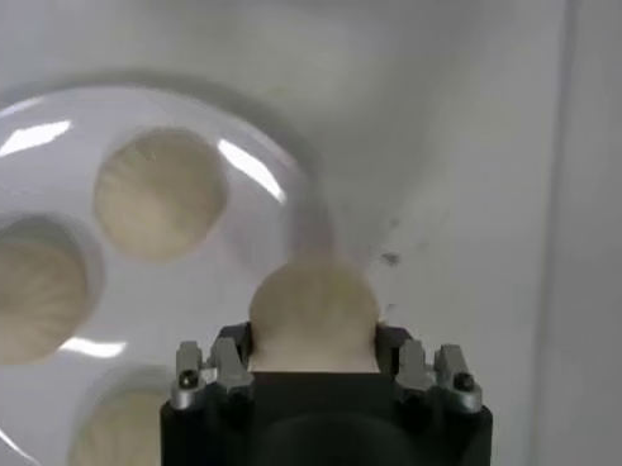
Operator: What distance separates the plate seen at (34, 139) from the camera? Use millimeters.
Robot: Somewhere near 257 millimeters.
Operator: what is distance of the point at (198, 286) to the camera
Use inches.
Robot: The depth is 11.6 inches.
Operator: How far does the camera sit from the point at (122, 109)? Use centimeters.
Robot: Maybe 26.9 centimeters.
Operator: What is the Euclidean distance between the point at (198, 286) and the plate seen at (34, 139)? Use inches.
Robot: I'd say 5.5 inches.
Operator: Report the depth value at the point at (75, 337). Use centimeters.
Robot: Its depth is about 27.2 centimeters.
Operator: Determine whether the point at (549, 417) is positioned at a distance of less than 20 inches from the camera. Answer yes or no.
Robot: Yes.
